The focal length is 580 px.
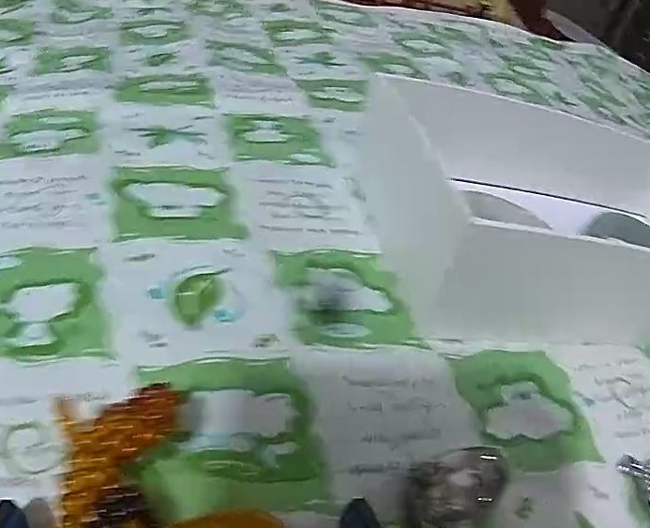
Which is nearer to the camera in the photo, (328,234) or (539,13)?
(328,234)

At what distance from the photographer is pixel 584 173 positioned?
0.265 metres

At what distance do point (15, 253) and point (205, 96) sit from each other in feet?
0.446

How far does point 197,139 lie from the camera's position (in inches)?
9.12

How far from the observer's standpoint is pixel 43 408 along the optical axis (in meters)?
0.123

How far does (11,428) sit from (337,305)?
10.1 cm

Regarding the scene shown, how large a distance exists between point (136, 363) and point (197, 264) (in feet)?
0.142

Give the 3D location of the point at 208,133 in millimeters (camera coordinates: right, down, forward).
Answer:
(-47, -56, 236)

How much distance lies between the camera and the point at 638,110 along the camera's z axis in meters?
0.467

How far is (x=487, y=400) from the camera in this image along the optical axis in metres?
0.164

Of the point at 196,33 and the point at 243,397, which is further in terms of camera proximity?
the point at 196,33

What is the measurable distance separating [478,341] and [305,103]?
0.153m

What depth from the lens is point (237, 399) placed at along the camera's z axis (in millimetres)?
141

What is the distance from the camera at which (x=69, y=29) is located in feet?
1.039

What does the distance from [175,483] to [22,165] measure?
14.1 centimetres

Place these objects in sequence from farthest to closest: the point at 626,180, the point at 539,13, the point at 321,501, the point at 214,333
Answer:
the point at 539,13
the point at 626,180
the point at 214,333
the point at 321,501

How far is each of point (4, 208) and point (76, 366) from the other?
0.075 meters

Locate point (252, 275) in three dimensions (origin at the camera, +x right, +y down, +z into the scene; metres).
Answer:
(-0.022, 0.003, 0.178)

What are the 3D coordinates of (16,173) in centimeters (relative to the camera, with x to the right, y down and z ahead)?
(-11.1, -3.7, 19.0)

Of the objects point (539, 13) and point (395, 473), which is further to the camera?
point (539, 13)

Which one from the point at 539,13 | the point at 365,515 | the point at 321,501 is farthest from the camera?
the point at 539,13

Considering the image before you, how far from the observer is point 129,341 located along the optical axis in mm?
145

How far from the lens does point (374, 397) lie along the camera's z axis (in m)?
0.153
